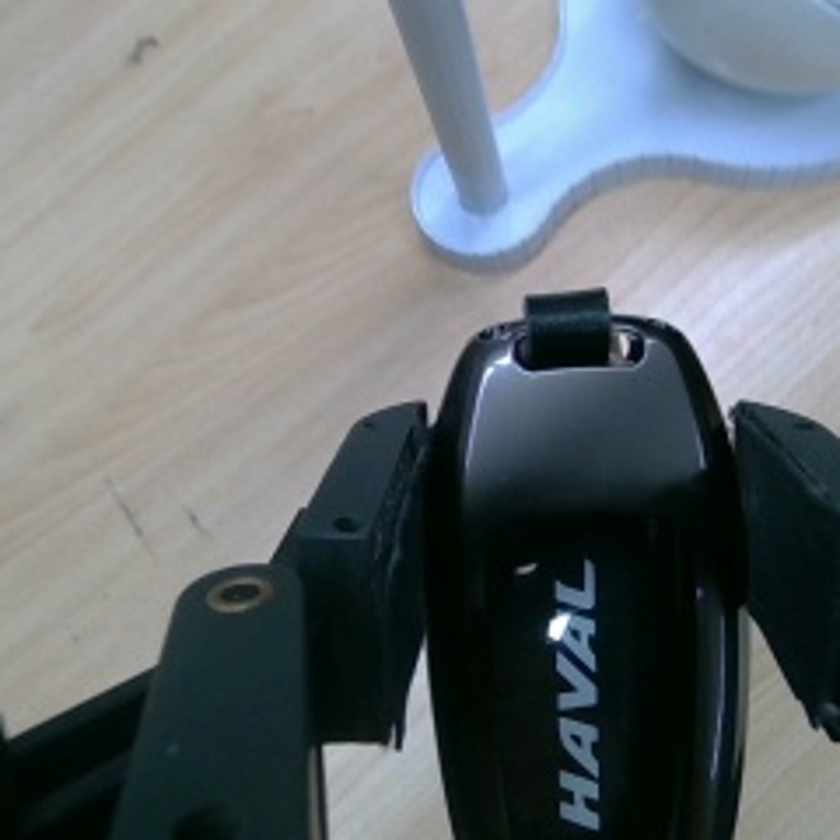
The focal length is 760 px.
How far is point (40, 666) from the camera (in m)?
0.292
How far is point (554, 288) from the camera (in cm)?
30.4
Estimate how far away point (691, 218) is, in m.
0.304
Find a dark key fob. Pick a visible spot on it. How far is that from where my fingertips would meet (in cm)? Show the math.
Where the fingertips would meet: pixel (569, 470), depth: about 11.4 cm
Dark key fob: pixel (582, 519), depth: about 9.2 cm
Ahead = object depth - fingertip depth = 9.2 - 11.4 = -2.2 cm
Right of the fingertips: about 0.0 cm
Down from the fingertips: about 0.5 cm
Straight-line distance = sqrt(ahead^2 + right^2 + down^2) = sqrt((-2.2)^2 + 0.0^2 + 0.5^2) = 2.3 cm
